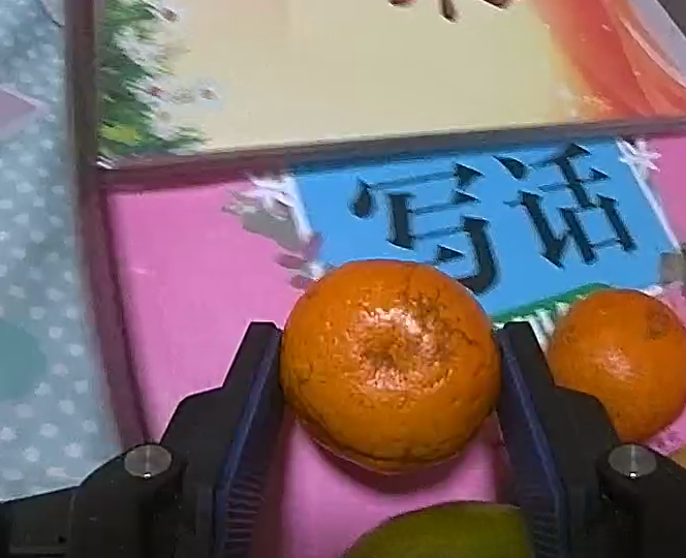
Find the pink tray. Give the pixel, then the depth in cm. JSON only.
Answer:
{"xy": [153, 259], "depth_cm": 14.6}

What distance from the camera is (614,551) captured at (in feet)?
0.23

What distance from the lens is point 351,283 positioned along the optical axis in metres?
0.11

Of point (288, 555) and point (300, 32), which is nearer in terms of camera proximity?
point (288, 555)

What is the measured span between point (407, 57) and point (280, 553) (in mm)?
140

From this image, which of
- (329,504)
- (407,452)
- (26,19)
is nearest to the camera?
(407,452)

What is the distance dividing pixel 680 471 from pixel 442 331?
1.83 inches

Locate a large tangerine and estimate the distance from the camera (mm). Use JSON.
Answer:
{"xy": [388, 363], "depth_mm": 104}

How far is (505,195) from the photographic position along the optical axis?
6.91 inches

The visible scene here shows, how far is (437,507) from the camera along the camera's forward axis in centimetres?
10.9

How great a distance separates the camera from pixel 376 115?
0.552 feet

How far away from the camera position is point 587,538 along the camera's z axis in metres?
0.07

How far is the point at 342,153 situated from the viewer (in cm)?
16.6

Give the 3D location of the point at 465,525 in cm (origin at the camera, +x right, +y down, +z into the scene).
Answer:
(2.0, 4.3, 10.3)

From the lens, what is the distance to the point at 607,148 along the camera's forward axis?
19.4cm

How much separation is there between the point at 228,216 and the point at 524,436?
93 mm

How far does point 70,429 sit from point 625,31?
0.742 ft

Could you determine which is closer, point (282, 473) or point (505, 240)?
point (282, 473)

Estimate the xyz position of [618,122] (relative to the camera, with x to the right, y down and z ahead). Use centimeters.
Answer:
(9.0, -5.0, 19.0)
